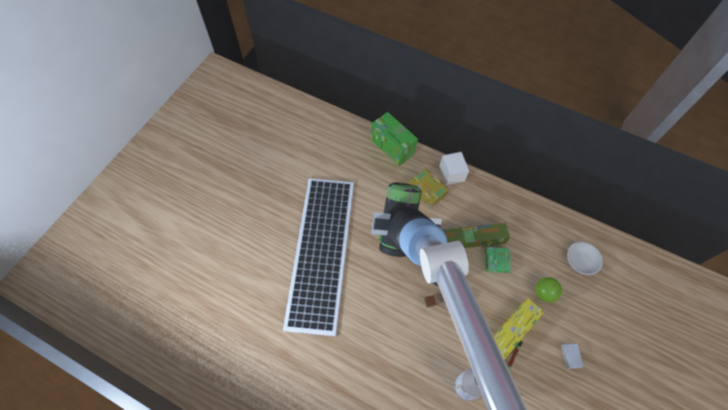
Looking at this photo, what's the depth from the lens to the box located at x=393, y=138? Around 1.35m.
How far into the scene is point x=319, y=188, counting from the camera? Point x=319, y=188 sits about 1.34m away.
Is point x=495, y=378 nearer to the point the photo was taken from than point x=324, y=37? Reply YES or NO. YES
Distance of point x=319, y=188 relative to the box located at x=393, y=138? 0.25m
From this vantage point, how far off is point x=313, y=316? Maybe 1.18m.
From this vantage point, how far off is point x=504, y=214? Roughly 1.34m.
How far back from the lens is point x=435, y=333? 1.18m from the camera.
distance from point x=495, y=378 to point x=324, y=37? Looks like 1.35m.
